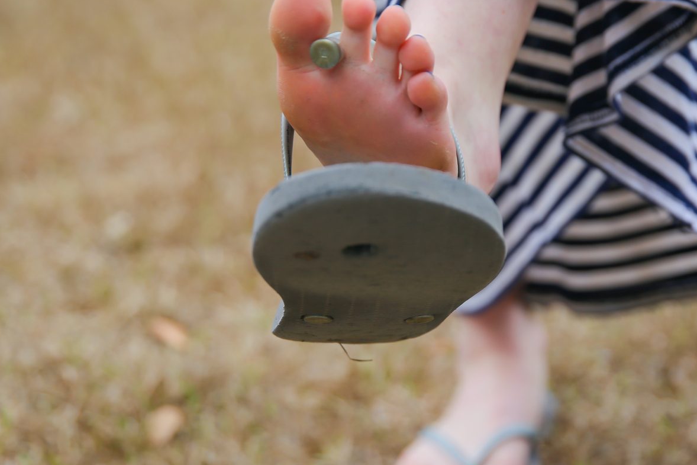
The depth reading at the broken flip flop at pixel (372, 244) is 438 mm.
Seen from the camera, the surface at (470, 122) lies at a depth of 508 mm.
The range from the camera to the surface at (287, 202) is 419 mm.
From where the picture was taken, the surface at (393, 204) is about 424 mm away.
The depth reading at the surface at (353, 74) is 469 mm.
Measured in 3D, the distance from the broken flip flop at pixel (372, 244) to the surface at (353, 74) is 75 mm.
